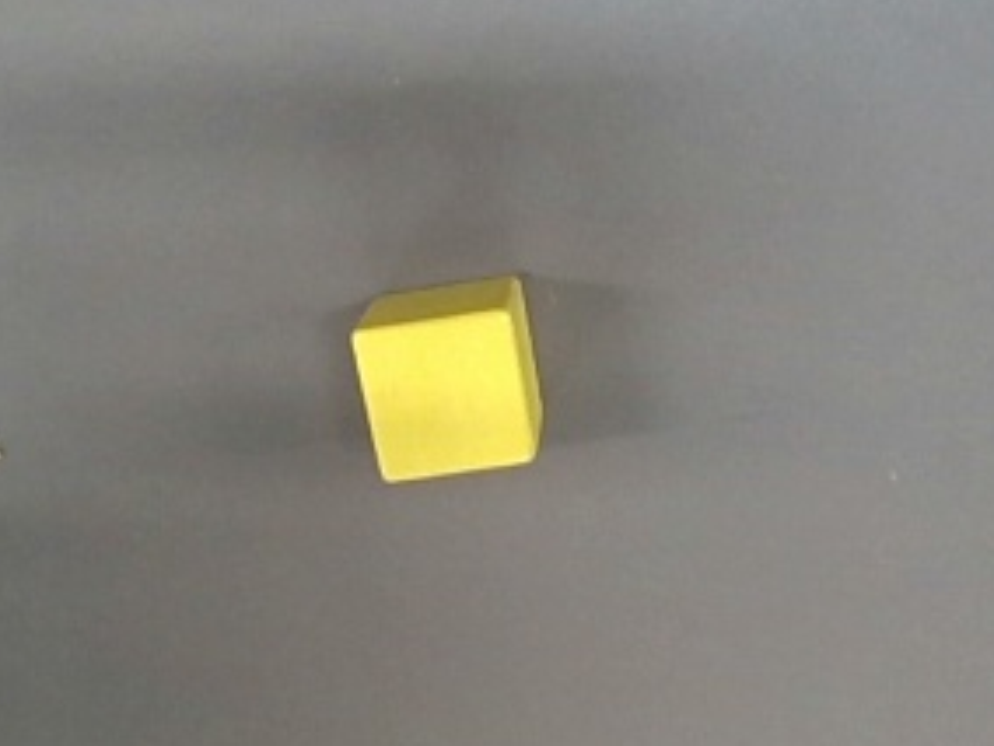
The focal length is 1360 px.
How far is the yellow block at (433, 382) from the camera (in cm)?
42.2
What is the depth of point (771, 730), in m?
0.498
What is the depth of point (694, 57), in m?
0.422
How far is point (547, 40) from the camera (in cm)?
42.3
